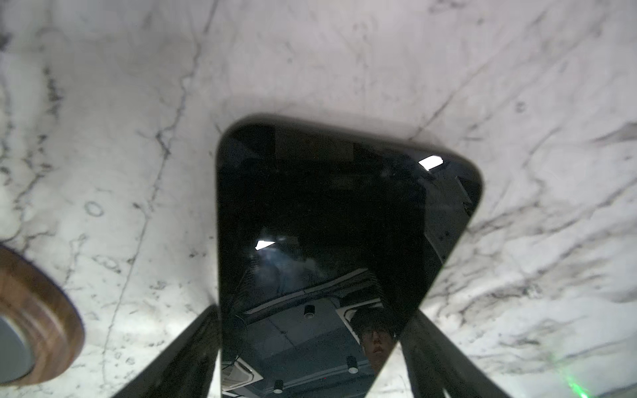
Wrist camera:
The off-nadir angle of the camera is 28 degrees.
